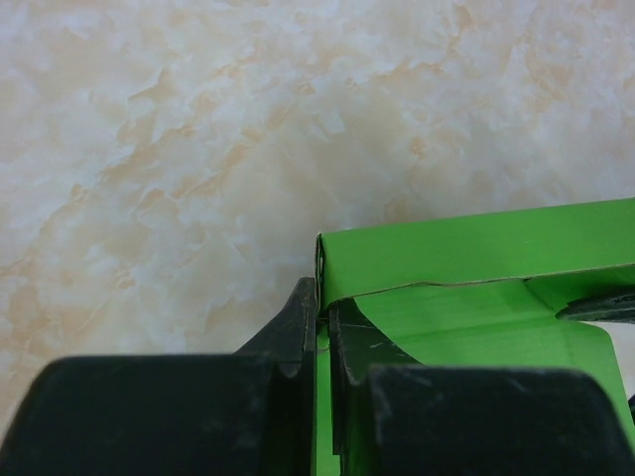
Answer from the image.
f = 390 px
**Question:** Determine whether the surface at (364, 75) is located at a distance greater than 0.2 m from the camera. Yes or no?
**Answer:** yes

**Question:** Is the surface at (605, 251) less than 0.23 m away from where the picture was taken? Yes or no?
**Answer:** yes

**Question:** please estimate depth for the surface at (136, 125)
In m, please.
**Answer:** From where the picture was taken, the surface at (136, 125) is about 0.206 m away.

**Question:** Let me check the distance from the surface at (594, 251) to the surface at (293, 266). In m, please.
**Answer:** The vector from the surface at (594, 251) to the surface at (293, 266) has a length of 0.138 m.

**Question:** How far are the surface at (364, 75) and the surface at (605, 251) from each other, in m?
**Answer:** The distance separating the surface at (364, 75) and the surface at (605, 251) is roughly 0.179 m.

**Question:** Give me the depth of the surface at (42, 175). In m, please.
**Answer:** The depth at the surface at (42, 175) is 0.191 m.

